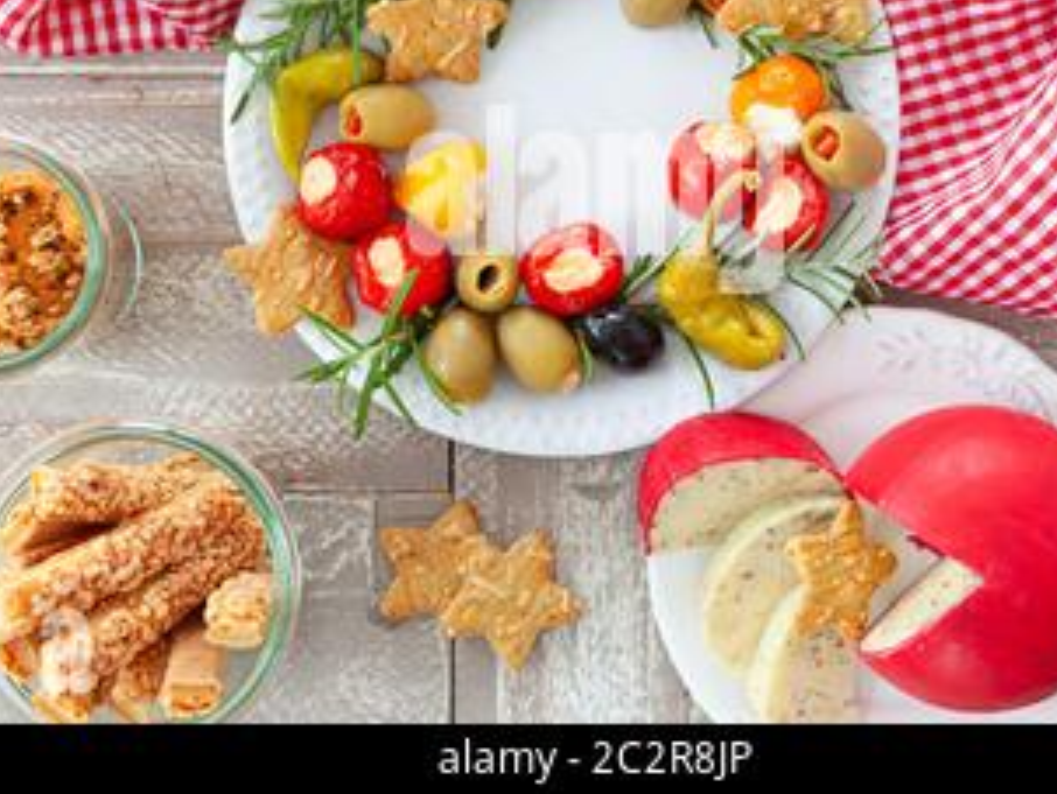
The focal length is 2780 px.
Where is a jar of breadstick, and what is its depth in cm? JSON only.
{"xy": [131, 582], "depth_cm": 91.5}
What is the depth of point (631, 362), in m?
0.969
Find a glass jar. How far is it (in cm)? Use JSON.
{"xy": [141, 452], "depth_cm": 98.2}
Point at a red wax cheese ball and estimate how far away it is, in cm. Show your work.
Location: (995, 557)
Opposite edges: (978, 407), (1013, 708)
Apparent size = √((1013 − 978)² + (708 − 407)²) = 303 px
Actual size ≈ 10.1 cm
Distance = focal length × actual size / apparent size = 2780 × 10.1 / 303 = 92.7 cm
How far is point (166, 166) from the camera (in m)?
1.014
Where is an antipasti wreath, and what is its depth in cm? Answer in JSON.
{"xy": [439, 194], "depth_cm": 95.8}
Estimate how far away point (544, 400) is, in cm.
97.7
